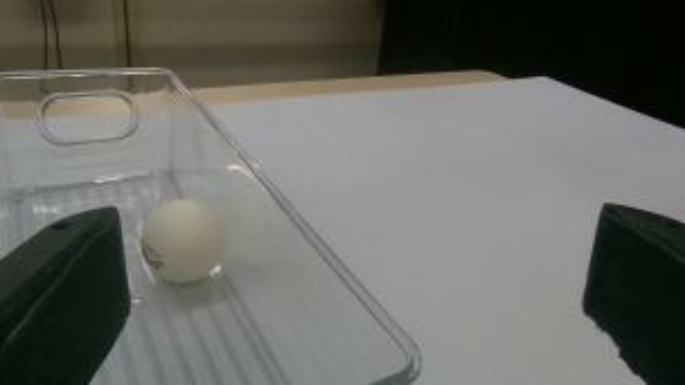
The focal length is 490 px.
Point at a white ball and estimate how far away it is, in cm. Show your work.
Location: (185, 233)
Edges: (183, 199), (183, 282)
Size in pixels = 282 - 199 = 83 px
Physical size: about 4.1 cm
Depth = focal length * physical size / size in pixels = 490 * 4.1 / 83 = 24.2 cm
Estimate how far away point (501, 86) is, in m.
0.624
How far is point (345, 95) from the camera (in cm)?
52.5
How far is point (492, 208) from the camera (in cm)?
35.2
